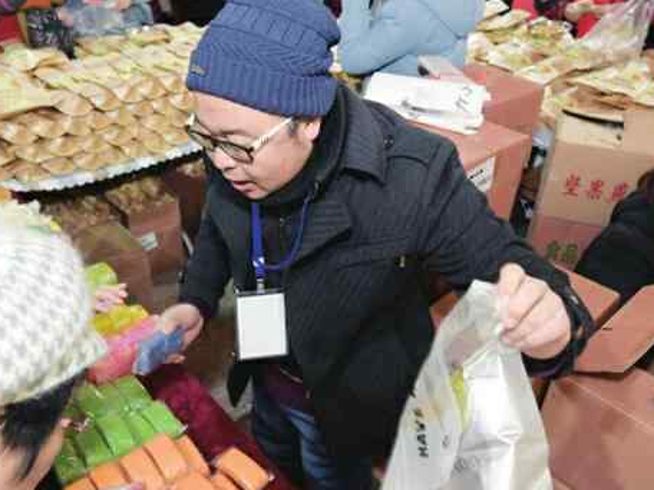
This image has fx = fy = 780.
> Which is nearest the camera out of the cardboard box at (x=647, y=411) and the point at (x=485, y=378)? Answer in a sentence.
Between the point at (x=485, y=378) and the cardboard box at (x=647, y=411), the nearer to the camera turns out to be the point at (x=485, y=378).
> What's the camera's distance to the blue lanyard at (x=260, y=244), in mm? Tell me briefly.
The depth of the blue lanyard at (x=260, y=244) is 1180 mm.
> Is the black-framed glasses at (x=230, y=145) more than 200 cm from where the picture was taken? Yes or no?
no
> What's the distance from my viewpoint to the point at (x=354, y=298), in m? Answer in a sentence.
From the lens, the point at (x=354, y=298) is about 1.175 m away.
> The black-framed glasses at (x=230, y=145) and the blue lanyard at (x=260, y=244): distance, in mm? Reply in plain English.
Straight-line distance, the black-framed glasses at (x=230, y=145) to the blue lanyard at (x=260, y=244): 196 mm.
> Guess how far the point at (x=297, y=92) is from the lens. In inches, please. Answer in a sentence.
Measured from the camera, the point at (x=297, y=92) is 39.4 in away.
